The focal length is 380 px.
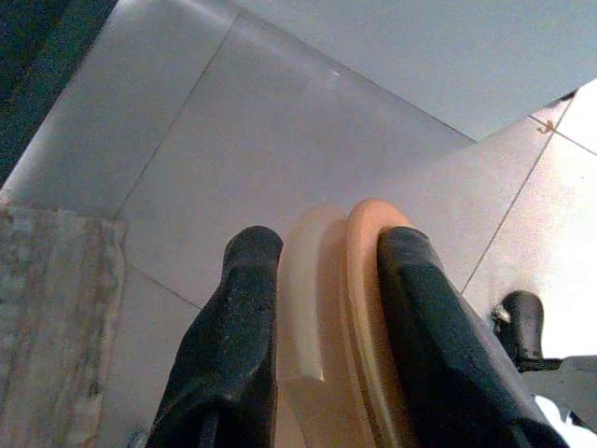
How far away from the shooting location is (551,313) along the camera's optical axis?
2.039 ft

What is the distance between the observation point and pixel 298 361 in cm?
6.5

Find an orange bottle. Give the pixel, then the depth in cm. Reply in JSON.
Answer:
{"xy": [340, 308], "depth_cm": 7.3}

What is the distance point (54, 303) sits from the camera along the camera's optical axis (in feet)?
2.127

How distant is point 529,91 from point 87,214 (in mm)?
701

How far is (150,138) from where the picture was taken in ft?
2.232

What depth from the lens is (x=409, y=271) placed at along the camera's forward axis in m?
0.072

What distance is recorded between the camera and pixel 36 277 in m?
0.651

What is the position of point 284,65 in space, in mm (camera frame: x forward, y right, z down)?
(675, -28, -281)

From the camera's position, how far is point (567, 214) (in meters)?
0.635

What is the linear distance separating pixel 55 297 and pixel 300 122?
51.8 centimetres

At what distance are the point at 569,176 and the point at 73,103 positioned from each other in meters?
0.882

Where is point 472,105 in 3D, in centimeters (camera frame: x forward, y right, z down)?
(55.5, 25.2, -17.5)

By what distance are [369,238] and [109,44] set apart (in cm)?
78.5

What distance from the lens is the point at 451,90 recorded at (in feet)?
1.790
